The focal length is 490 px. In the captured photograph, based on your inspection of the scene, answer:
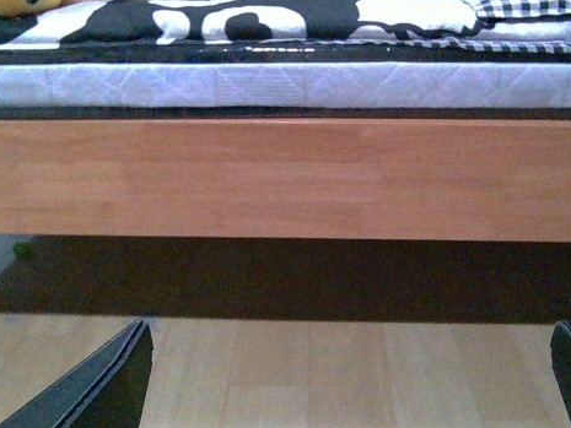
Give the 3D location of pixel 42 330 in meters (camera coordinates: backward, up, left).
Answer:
(-0.903, -0.214, 0.444)

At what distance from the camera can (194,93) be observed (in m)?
0.630

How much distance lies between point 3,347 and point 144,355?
0.930 m

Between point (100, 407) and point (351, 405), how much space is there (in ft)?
2.349

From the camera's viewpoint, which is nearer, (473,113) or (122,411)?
(122,411)

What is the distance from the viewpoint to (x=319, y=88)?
0.621 m

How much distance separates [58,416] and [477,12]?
69.0 cm

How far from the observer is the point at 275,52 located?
2.048ft

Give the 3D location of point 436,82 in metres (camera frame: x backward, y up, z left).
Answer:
(-0.608, 0.164, -0.189)

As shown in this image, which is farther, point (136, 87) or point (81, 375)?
point (136, 87)

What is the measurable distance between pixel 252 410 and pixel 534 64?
618mm

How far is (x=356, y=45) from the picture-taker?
62.2 centimetres

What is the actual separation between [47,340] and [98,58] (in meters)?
0.527

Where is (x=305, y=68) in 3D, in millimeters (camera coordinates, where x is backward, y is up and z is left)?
(-610, 180, -25)

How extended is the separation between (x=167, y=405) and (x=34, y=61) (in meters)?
0.516

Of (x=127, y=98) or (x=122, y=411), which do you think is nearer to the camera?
(x=122, y=411)

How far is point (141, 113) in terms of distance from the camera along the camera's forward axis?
64.4 centimetres

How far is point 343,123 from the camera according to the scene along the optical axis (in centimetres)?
60.8

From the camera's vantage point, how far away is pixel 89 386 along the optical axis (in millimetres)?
80

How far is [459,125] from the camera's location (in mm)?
596

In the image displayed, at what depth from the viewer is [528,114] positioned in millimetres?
614
